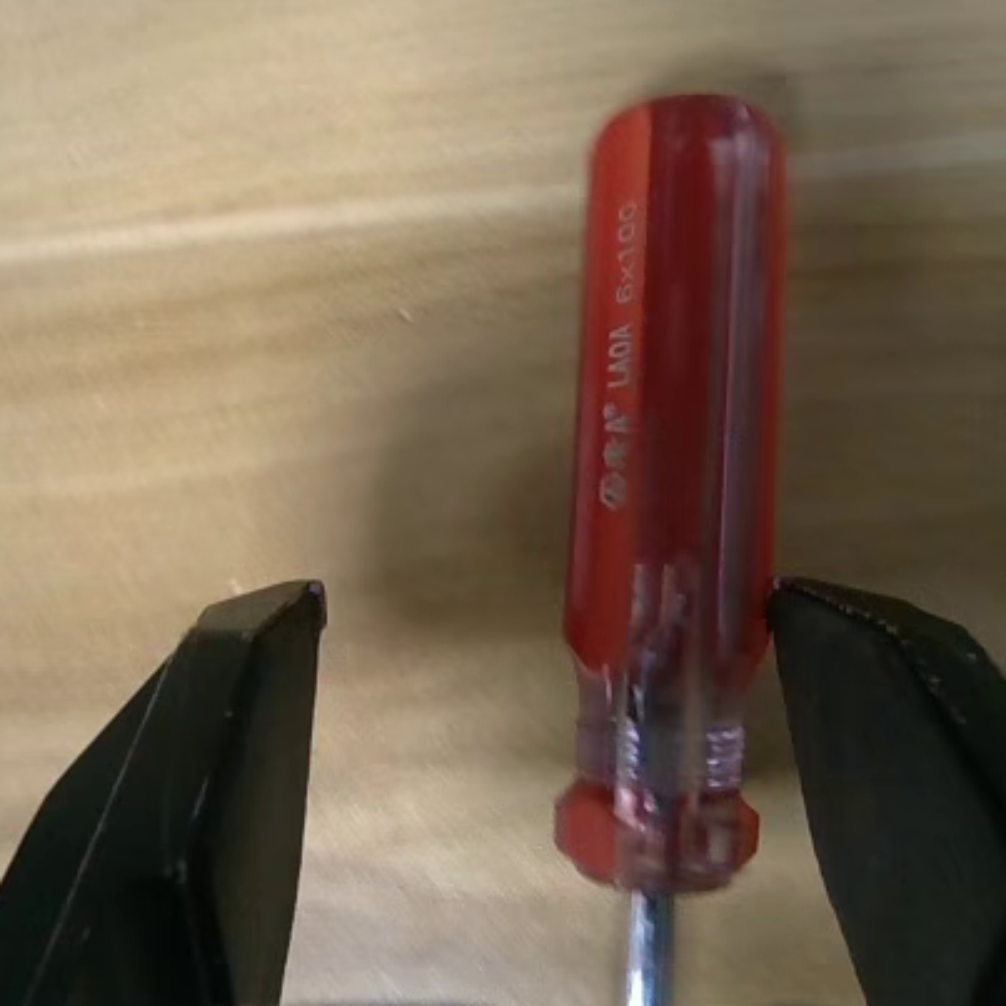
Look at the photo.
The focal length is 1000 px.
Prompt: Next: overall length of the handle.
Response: ~85mm

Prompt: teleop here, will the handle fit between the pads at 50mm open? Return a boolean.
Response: true

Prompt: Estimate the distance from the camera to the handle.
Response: ~104mm

